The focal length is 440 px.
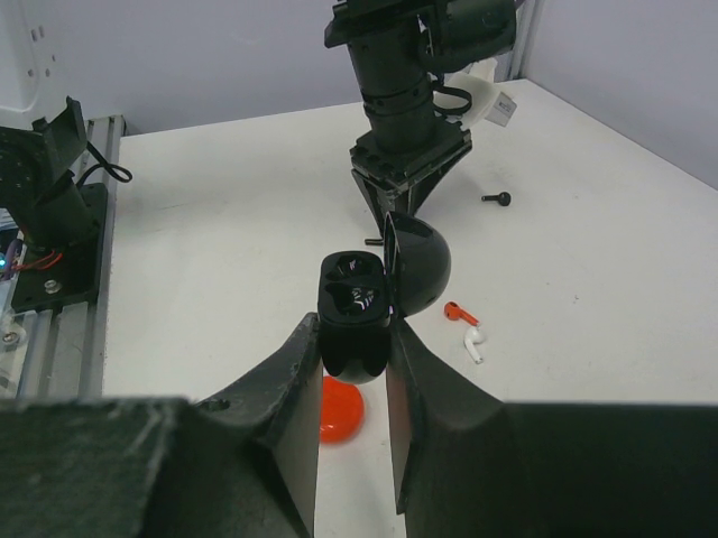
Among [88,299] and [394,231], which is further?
[88,299]

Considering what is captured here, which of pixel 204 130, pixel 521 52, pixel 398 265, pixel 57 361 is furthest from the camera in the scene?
pixel 521 52

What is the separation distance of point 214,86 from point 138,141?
0.16 m

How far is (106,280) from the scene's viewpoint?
420mm

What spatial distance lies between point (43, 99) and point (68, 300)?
0.569 feet

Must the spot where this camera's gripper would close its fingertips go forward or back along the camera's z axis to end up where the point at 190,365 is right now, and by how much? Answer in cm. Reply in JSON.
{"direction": "forward", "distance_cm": 19.9}

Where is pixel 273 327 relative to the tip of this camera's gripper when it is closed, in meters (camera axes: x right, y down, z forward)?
(-0.074, 0.030, 0.228)

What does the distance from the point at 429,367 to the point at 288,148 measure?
0.56 metres

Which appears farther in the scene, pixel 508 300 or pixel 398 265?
pixel 508 300

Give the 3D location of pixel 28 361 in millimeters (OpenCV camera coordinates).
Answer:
(-273, 73, 355)

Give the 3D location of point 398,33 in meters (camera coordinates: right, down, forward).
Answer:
(0.027, -0.168, 0.304)

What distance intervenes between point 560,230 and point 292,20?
0.52 m

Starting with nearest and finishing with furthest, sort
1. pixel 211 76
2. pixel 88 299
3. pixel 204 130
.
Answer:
pixel 88 299
pixel 204 130
pixel 211 76

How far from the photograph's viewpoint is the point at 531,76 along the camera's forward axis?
0.83m

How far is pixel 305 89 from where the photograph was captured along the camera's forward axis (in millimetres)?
755

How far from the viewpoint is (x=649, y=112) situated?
2.049 feet

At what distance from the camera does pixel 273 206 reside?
19.91 inches

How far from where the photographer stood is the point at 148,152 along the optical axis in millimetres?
597

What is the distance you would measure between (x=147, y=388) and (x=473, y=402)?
323 millimetres

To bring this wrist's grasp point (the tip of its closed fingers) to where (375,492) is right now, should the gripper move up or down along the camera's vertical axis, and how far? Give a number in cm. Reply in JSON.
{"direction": "down", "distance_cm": 12.4}

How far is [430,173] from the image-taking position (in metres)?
0.39

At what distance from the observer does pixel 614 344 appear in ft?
1.20

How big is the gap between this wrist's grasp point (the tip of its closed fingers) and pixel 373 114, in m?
0.26

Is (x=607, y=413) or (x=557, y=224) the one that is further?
(x=557, y=224)

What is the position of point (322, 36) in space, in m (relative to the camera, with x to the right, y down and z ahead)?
(-0.062, -0.385, 0.708)

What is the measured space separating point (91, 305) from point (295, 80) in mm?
512

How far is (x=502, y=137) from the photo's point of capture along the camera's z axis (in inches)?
25.01
